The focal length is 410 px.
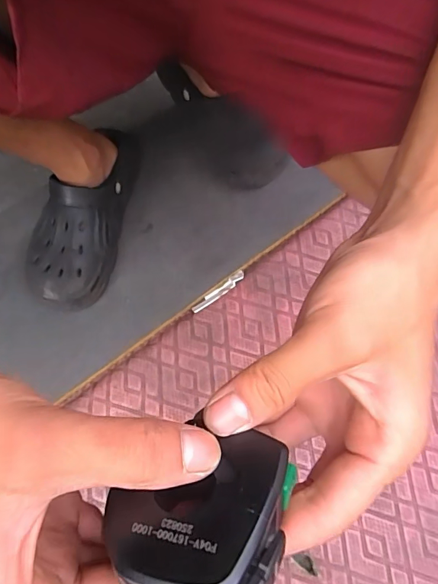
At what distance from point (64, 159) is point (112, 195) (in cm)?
9.4

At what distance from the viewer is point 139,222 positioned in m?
0.620

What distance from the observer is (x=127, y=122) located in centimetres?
67.4

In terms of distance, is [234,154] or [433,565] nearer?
[433,565]

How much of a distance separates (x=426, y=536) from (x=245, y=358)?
292mm

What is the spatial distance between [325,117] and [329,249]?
10.89 inches

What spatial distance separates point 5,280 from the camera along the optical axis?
60.0 cm

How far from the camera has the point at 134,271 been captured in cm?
59.9

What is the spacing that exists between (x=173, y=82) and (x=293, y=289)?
1.178 ft

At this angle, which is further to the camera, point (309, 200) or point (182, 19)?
point (309, 200)

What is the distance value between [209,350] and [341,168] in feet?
0.956

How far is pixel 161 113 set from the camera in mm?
660

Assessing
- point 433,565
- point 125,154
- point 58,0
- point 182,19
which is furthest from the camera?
point 125,154

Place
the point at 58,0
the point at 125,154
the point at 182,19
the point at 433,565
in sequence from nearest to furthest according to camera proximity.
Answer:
the point at 58,0 < the point at 182,19 < the point at 433,565 < the point at 125,154

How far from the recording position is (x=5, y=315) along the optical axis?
582mm

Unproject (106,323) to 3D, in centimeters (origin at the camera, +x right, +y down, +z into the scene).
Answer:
(-15.8, 4.4, 58.1)

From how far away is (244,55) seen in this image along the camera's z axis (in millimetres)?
354

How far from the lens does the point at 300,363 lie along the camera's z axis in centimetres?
17.3

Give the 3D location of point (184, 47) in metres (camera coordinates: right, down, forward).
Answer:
(-0.034, -0.240, 0.405)

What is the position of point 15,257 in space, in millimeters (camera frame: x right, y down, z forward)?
(-302, -50, 613)

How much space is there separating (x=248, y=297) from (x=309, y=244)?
118mm

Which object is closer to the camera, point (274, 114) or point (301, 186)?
point (274, 114)

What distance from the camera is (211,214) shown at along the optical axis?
2.011 feet
